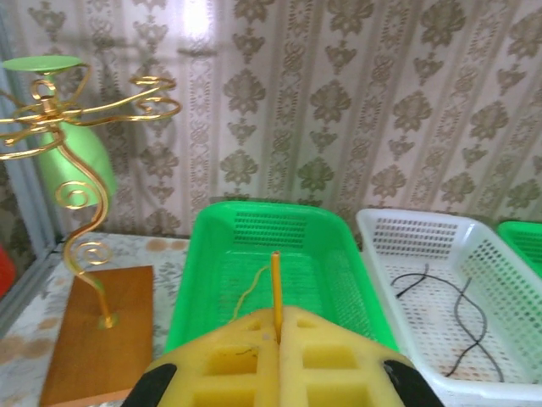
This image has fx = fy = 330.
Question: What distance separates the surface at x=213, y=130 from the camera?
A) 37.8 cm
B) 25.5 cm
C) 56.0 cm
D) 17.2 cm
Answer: C)

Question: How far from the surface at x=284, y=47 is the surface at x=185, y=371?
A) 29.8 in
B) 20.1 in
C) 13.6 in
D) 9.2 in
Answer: B)

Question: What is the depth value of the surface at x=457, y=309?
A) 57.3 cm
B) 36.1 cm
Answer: A)

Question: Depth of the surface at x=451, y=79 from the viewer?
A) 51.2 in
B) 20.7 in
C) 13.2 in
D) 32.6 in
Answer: B)

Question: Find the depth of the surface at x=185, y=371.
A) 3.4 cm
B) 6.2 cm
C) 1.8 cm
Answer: B)

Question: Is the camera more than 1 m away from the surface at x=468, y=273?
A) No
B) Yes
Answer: A)

